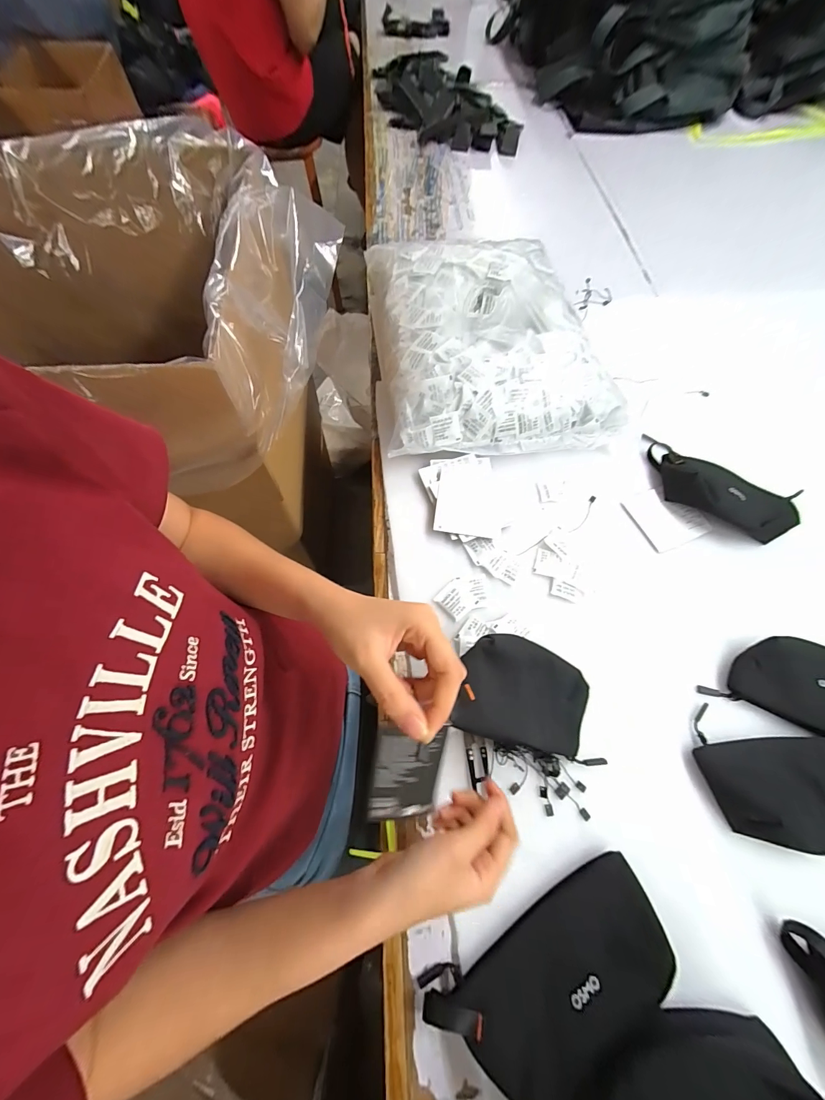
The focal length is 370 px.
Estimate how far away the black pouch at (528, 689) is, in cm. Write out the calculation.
Edges: (462, 683), (586, 707)
Real size ≈ 12.4 cm
Size in the image = √((586 - 462)² + (707 - 683)²) = 126 px
Distance = focal length · real size / size in the image = 370 · 12.4 / 126 = 36.4 cm
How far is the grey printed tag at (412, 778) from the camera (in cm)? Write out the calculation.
Edges: (384, 722), (384, 821)
Real size ≈ 7.1 cm
Size in the image = 821 - 722 = 99 px
Distance = focal length · real size / size in the image = 370 · 7.1 / 99 = 26.5 cm
